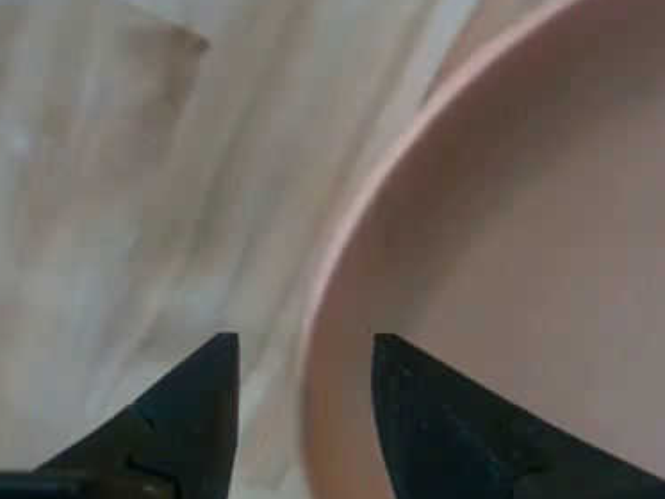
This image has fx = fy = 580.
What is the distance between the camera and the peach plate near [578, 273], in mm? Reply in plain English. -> The distance from the camera to the peach plate near [578, 273] is 147 mm.
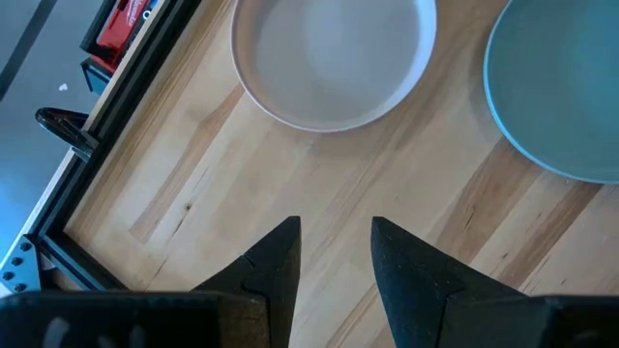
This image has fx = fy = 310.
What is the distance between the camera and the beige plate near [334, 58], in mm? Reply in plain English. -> The distance from the camera to the beige plate near [334, 58] is 300 mm.
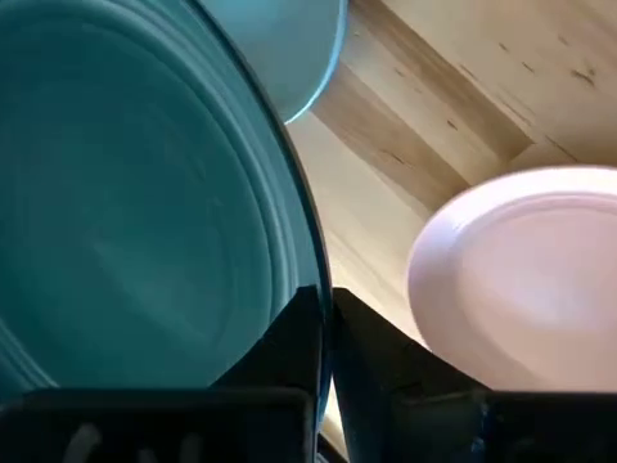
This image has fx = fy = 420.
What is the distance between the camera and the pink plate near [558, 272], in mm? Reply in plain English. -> The distance from the camera to the pink plate near [558, 272] is 265 mm.
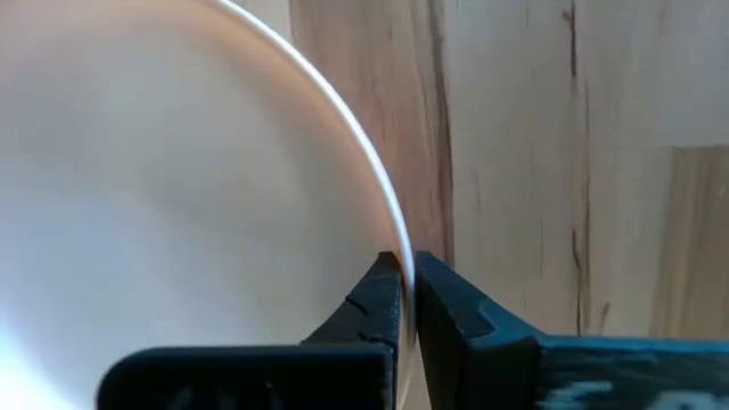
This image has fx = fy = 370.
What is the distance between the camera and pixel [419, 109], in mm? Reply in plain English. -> The distance from the camera to pixel [419, 109] is 105 mm.
